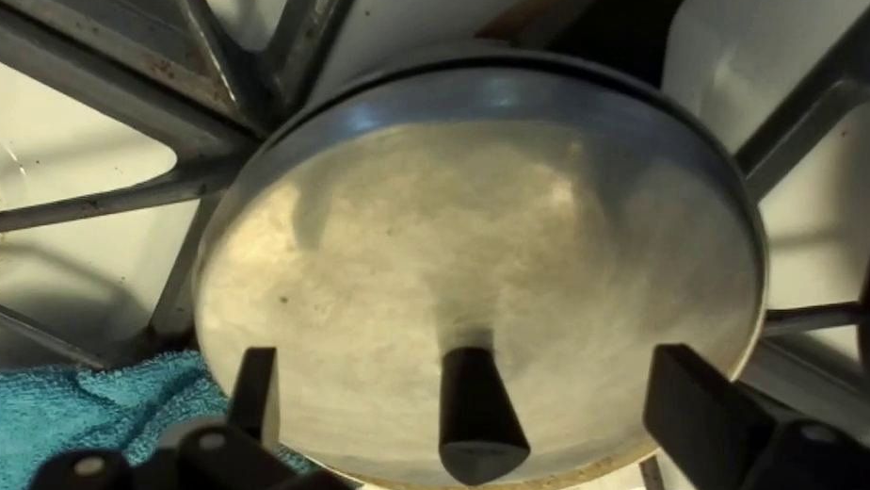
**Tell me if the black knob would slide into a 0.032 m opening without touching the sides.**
yes

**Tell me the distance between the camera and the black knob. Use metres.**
0.158

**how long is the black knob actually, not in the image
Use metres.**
0.033

